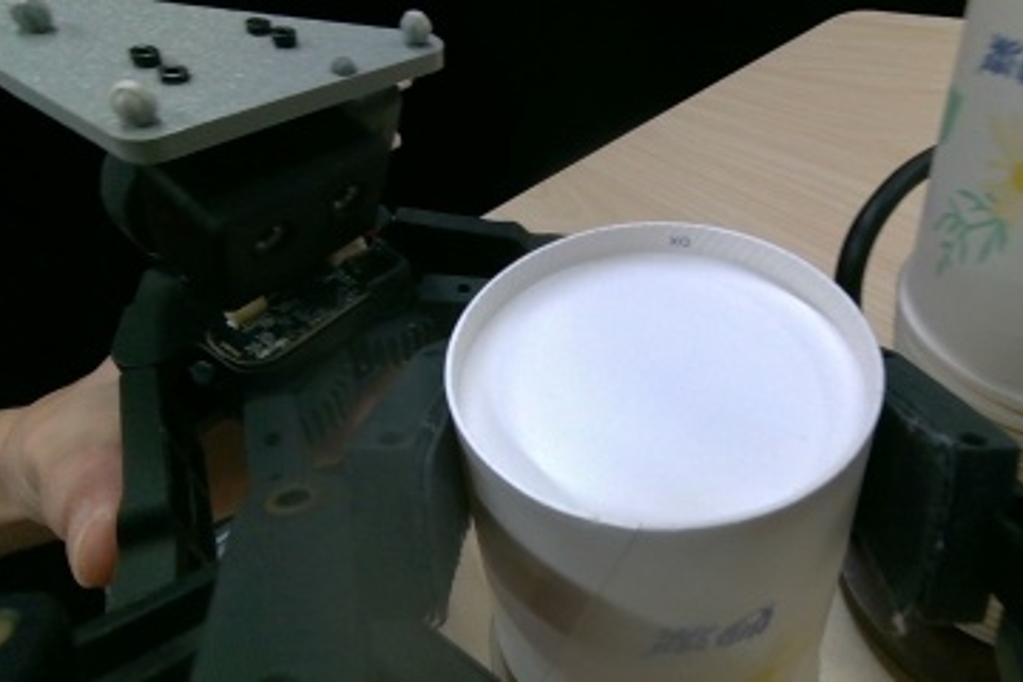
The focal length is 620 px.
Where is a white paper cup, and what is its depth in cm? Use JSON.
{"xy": [666, 379], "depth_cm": 8.0}
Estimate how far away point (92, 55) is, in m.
0.105
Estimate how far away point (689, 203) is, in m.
0.407
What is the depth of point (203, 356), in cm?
13.1
